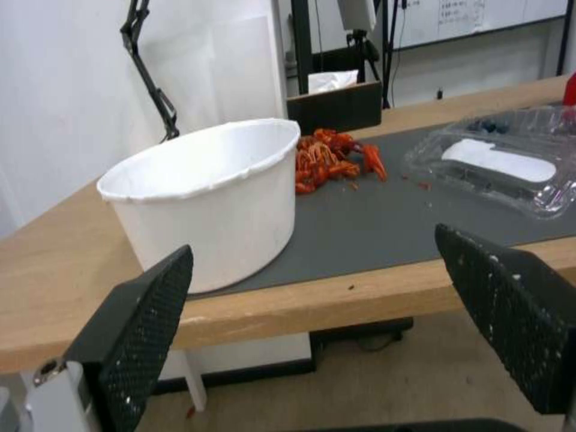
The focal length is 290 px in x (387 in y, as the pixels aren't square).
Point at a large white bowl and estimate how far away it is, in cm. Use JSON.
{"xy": [207, 192], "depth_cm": 24.6}
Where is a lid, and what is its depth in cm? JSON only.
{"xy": [497, 161], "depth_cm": 36.6}
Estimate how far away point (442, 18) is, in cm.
241.5
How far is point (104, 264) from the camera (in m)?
0.39
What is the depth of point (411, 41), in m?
2.45
